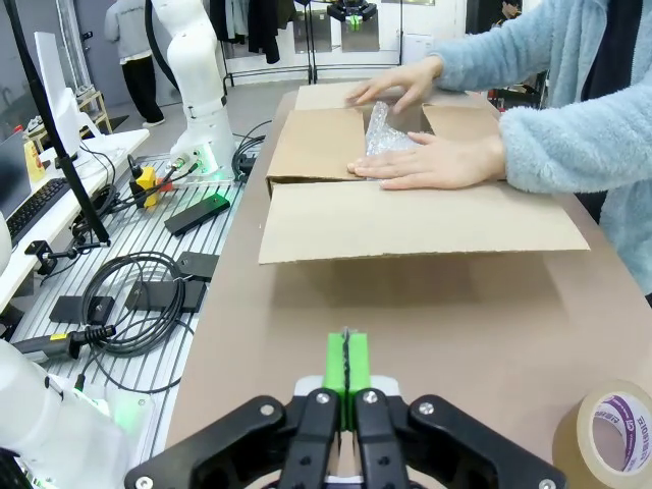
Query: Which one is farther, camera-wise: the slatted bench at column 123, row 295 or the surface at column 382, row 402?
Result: the slatted bench at column 123, row 295
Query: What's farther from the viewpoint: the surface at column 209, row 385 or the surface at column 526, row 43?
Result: The surface at column 526, row 43.
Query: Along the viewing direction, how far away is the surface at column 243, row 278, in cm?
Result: About 44.7 centimetres.
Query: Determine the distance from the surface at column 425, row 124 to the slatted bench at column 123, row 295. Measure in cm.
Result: Close to 64.6 centimetres.
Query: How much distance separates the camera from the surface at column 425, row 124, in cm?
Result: Somewhere near 59.4 centimetres.
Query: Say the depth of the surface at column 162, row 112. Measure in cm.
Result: Depth: 339.9 centimetres.
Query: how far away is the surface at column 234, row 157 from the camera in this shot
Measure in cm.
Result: Roughly 92.9 centimetres from the viewpoint.
